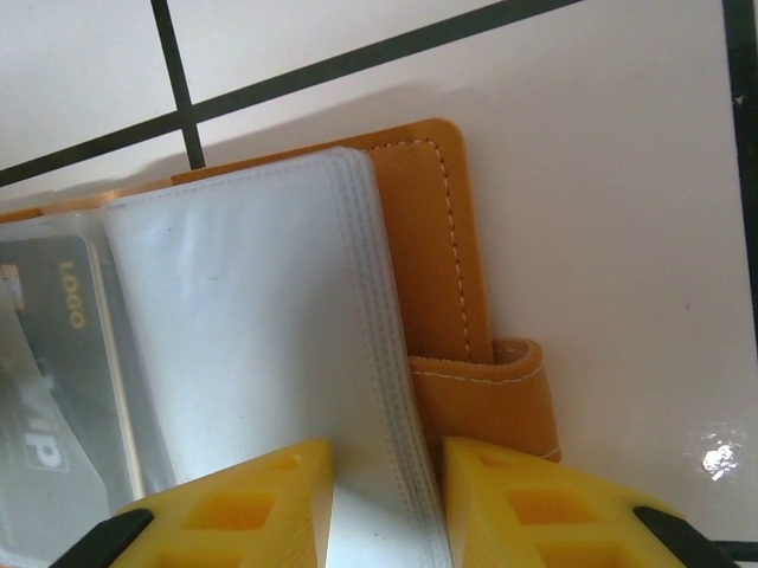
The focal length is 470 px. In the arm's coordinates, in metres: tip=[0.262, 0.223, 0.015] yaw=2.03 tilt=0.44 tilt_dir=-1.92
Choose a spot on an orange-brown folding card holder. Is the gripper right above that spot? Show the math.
Orange-brown folding card holder: pixel (482, 389)
Spot straight below the gripper: (389, 461)
Error right in the picture ~ 0.019 m
Error up in the picture ~ 0.018 m
Picture right, in the arm's axes = (cos(yaw), sin(yaw)) = (cos(2.03), sin(2.03)) = (-0.443, 0.896)
Picture up, in the arm's axes = (-sin(yaw), cos(yaw)) = (-0.896, -0.443)
Move = error right * picture right + error up * picture up = 0.019 * (-0.443, 0.896) + 0.018 * (-0.896, -0.443) = (-0.025, 0.009) m
Target = tip + move = (0.262, 0.223) + (-0.025, 0.009) = (0.237, 0.232) m
Length of the move = sqrt((-0.025)**2 + 0.009**2) = 0.027 m
Lined up (within 0.02 m)? 0.027 >= 0.02, so no
